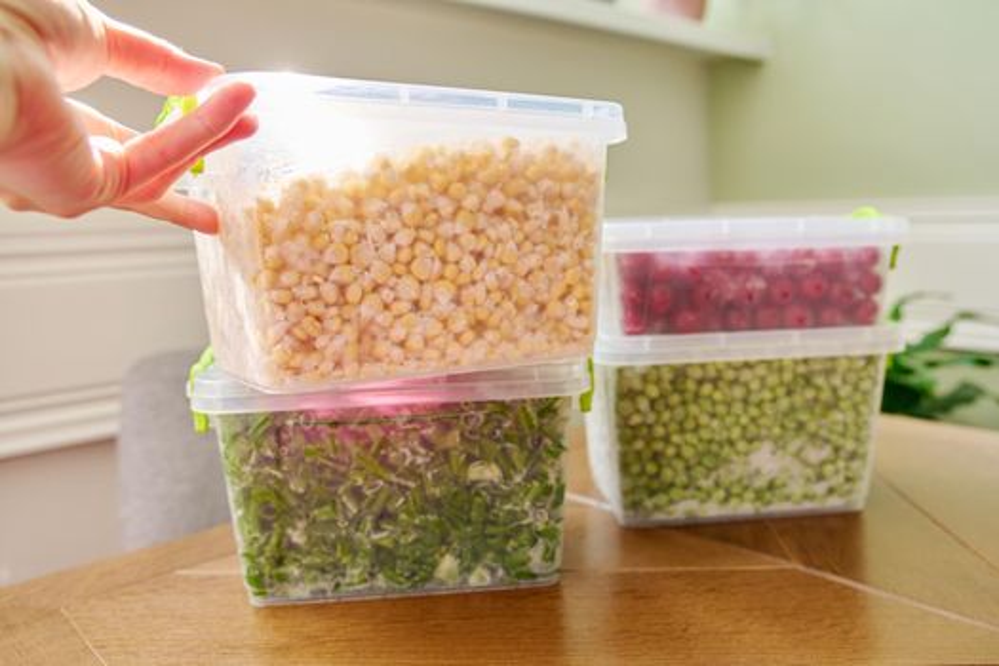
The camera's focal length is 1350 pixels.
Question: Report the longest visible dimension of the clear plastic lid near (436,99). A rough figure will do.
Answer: about 18 centimetres

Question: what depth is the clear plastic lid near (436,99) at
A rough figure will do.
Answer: about 59 centimetres

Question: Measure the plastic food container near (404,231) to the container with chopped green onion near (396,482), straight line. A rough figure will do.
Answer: about 12 centimetres

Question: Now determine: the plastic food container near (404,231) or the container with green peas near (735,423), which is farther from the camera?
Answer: the container with green peas

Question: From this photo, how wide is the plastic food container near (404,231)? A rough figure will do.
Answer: about 18 centimetres

